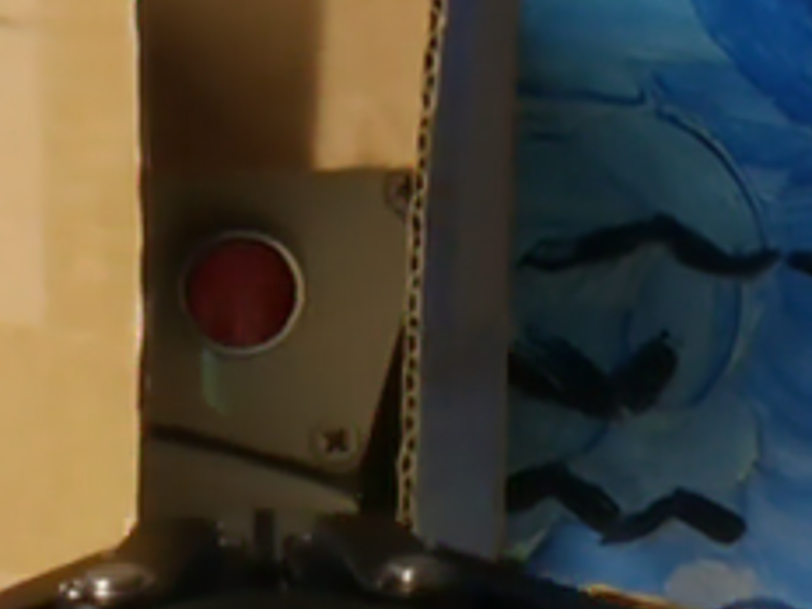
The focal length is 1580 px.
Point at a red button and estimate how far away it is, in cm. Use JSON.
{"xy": [239, 278], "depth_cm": 34.1}
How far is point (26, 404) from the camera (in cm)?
27.8
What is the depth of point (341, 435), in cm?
35.0
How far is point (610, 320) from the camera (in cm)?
43.1
